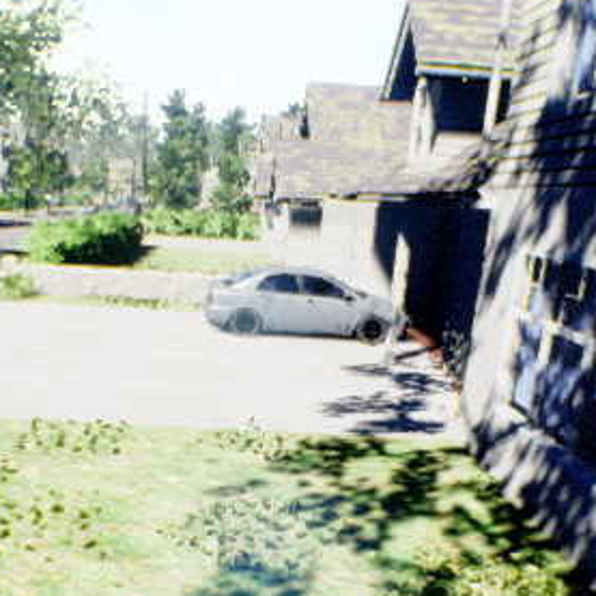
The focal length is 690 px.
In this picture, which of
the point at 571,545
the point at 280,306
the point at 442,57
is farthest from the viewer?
the point at 280,306

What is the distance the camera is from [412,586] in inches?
230

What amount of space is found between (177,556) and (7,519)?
5.71 ft

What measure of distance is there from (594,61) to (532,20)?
1422 mm

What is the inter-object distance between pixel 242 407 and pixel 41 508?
174 inches

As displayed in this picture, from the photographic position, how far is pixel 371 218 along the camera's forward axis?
87.1 ft

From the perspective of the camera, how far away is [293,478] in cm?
808

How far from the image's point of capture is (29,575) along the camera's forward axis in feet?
17.9

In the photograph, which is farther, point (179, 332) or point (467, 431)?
point (179, 332)

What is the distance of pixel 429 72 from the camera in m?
12.4

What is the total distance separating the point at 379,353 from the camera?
1566 centimetres

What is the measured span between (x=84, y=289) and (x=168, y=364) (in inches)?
347

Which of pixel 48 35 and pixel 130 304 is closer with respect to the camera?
pixel 130 304

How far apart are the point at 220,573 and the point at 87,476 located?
8.44ft

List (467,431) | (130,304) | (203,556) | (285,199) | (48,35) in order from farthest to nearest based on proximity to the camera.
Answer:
(48,35) > (285,199) > (130,304) > (467,431) > (203,556)

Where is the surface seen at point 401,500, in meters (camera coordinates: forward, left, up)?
(7.72, -1.18, -2.35)

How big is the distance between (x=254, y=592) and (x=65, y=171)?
271 feet

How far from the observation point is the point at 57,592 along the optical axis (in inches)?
206

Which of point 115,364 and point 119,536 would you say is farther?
point 115,364

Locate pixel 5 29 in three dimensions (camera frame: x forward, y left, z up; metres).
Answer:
(69.93, 28.38, 25.19)

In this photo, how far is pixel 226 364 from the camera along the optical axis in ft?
44.4

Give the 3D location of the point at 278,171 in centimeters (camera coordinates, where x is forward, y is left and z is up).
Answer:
(2708, 82, 453)

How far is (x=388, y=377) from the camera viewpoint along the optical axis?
1349 centimetres
